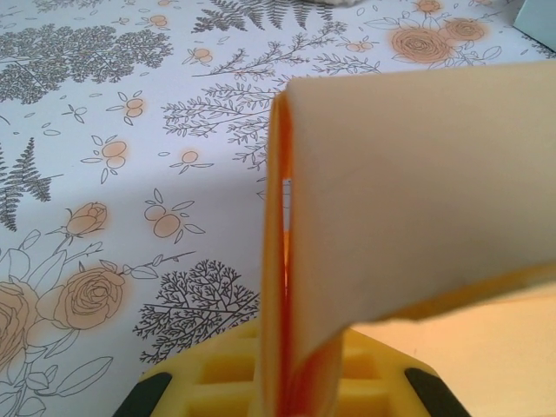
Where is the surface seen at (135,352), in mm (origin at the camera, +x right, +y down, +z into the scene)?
(-56, 55, 128)

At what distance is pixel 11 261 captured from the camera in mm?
149

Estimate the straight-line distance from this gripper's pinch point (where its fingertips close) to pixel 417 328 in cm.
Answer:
6.3

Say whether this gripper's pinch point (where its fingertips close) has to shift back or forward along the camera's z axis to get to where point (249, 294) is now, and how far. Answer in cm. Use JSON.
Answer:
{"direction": "forward", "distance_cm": 4.7}

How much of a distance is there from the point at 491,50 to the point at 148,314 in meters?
0.269

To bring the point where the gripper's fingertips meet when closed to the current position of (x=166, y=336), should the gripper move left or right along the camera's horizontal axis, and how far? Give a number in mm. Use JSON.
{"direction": "left", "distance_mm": 47}

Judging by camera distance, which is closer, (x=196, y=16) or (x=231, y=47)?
(x=231, y=47)

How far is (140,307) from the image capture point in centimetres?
13.8

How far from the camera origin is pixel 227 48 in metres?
0.235

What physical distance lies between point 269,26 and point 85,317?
0.225 metres

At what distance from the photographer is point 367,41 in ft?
0.786

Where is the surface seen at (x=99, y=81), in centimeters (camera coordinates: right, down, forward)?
(-11.7, -8.2, 21.6)

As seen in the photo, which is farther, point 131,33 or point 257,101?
point 131,33

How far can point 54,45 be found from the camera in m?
0.237

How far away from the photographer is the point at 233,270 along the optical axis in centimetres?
14.6

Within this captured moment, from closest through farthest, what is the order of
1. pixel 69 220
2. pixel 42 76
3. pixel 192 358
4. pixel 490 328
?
pixel 192 358, pixel 490 328, pixel 69 220, pixel 42 76

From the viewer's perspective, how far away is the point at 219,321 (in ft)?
0.441

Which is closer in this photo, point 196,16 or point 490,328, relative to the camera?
point 490,328

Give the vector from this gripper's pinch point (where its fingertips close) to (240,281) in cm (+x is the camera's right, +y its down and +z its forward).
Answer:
(-1.9, -0.3, 5.0)

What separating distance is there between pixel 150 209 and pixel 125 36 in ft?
0.520

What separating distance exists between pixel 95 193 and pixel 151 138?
4.3cm

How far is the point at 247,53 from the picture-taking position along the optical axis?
0.761 ft

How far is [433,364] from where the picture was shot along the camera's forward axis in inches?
4.82

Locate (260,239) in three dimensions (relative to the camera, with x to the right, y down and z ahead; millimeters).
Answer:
(-9, 14, 154)

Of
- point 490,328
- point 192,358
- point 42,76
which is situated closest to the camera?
point 192,358

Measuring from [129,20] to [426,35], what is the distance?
22.4 cm

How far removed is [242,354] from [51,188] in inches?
6.00
